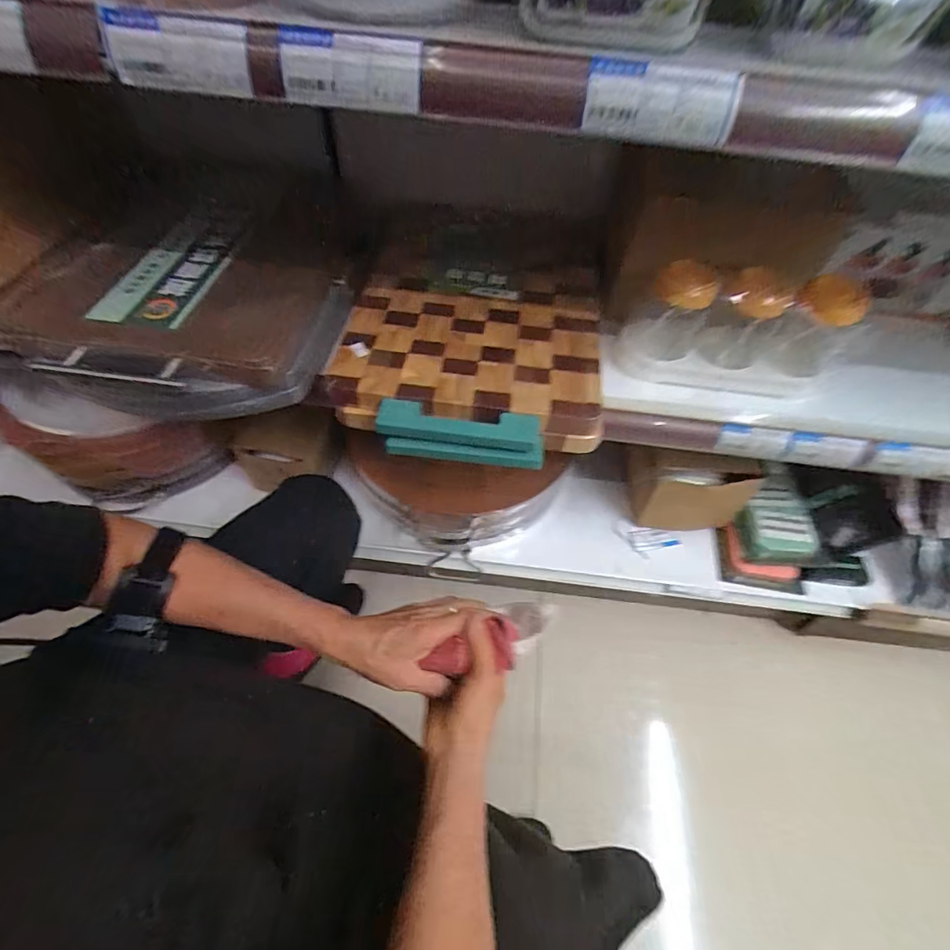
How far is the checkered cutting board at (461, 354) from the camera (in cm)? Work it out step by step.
Edge pixels: (325, 363), (602, 397)
Physical size ~ 33.0 cm
Size in pixels = sqrt((602 - 325)**2 + (397 - 363)**2) = 279 px
Focal length ~ 460 px
Distance from the camera = focal length * physical size / size in pixels = 460 * 33.0 / 279 = 54.4 cm
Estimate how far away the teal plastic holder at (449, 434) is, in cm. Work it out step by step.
Edge pixels: (374, 424), (543, 444)
Physical size ~ 17.5 cm
Size in pixels = sqrt((543 - 374)**2 + (444 - 424)**2) = 170 px
Distance from the camera = focal length * physical size / size in pixels = 460 * 17.5 / 170 = 47.4 cm
